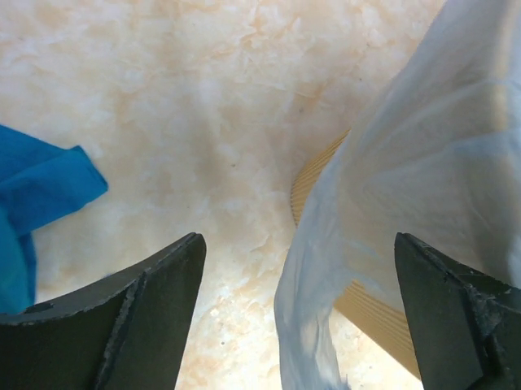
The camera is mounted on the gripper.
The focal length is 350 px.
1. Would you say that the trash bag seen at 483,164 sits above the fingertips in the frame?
yes
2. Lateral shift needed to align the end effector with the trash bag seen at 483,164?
right by 0.059 metres
